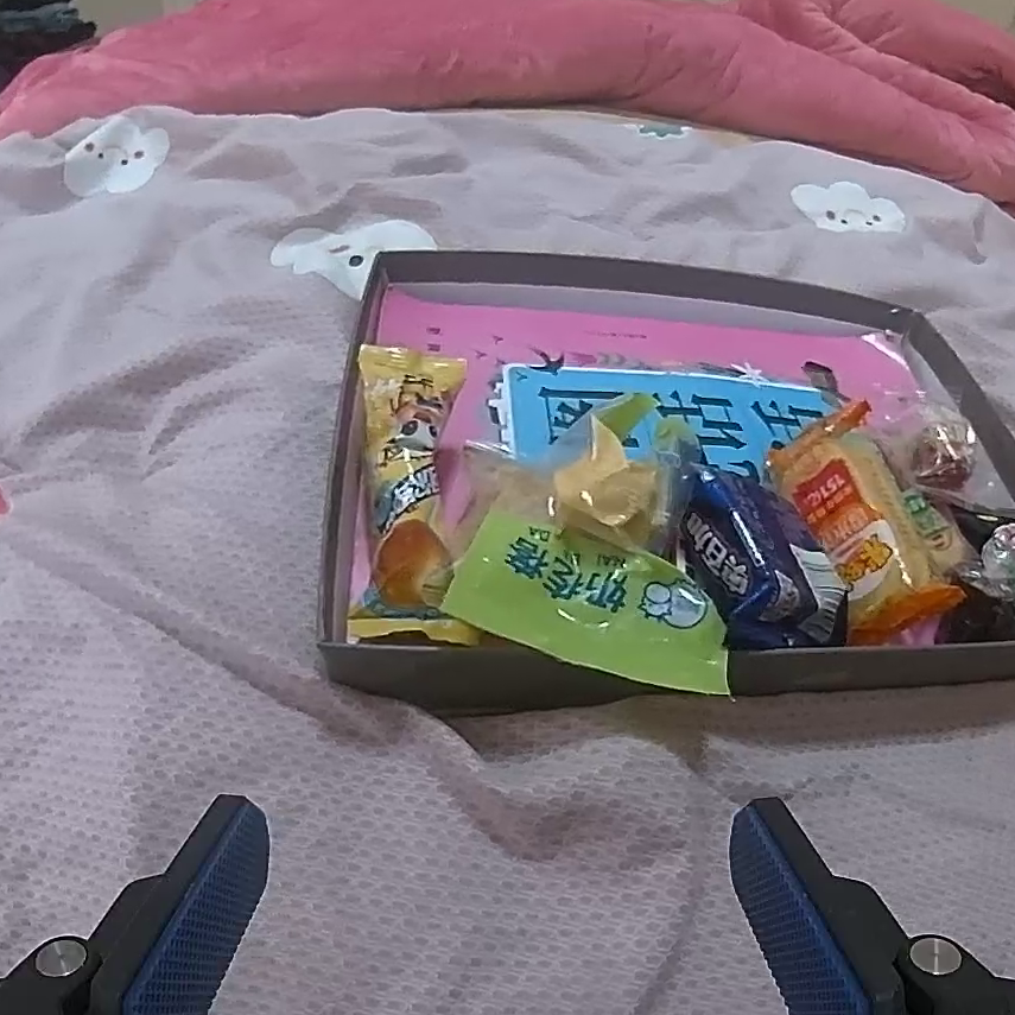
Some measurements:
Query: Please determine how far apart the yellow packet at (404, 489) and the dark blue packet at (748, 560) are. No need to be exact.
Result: about 11 cm
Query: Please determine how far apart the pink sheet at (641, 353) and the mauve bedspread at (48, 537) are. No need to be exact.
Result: about 27 cm
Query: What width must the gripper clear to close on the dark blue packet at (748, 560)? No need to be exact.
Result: about 7 cm
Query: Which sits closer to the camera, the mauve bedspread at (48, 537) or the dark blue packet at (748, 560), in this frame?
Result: the dark blue packet
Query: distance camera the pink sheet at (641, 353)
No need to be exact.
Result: about 33 cm
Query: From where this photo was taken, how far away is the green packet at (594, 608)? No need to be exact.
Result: about 20 cm
